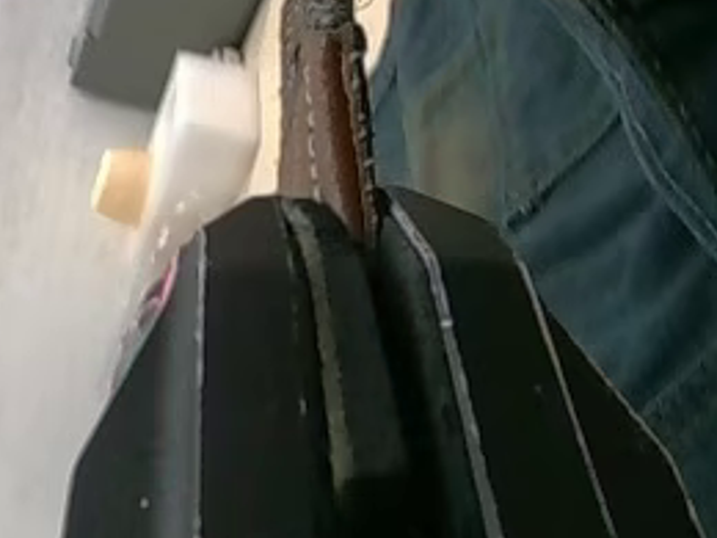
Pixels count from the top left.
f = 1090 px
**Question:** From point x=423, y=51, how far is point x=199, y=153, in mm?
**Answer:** About 313 mm.

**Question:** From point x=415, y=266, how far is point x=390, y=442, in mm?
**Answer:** About 15 mm.

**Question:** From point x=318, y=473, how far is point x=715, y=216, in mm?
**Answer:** About 113 mm.

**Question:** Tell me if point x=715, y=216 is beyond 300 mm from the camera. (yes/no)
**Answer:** No.

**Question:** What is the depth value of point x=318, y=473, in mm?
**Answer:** About 63 mm.

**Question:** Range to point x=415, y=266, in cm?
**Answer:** About 7.6 cm.

